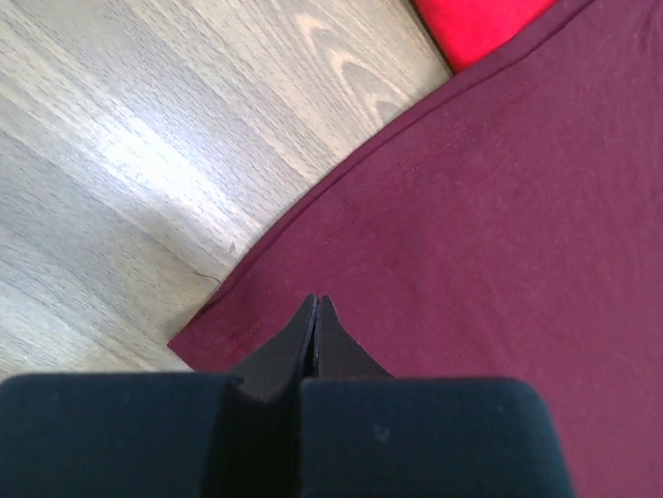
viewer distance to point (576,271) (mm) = 282
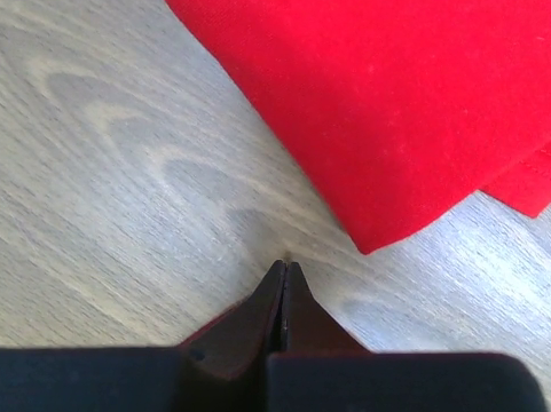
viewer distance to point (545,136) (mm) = 116
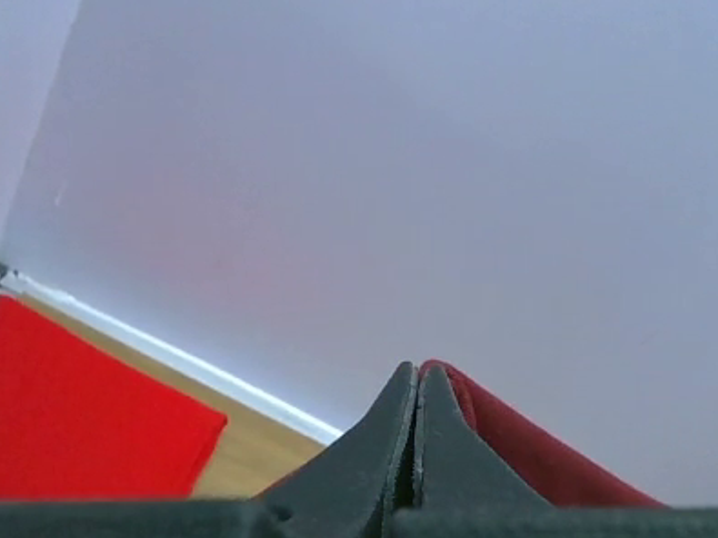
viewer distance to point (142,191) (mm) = 769
